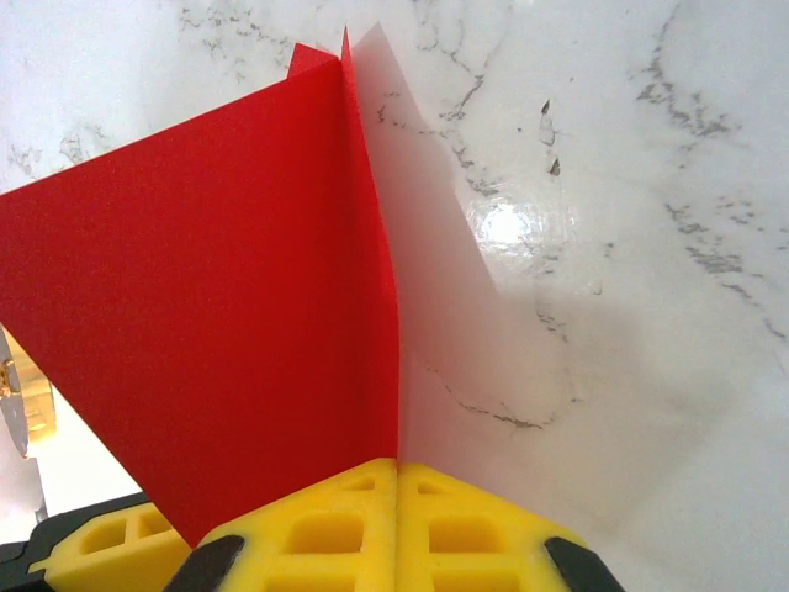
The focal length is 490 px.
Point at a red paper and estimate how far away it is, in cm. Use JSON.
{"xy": [199, 284], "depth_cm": 9.5}
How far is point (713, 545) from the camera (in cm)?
7.6
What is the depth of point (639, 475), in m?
0.08
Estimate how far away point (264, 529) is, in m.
0.07
